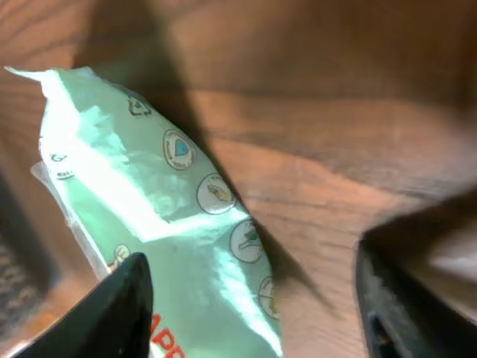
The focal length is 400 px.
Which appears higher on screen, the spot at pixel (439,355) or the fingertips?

the fingertips

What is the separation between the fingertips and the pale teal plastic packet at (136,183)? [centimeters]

about 4.0 cm

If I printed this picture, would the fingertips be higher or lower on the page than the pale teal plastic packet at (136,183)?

lower

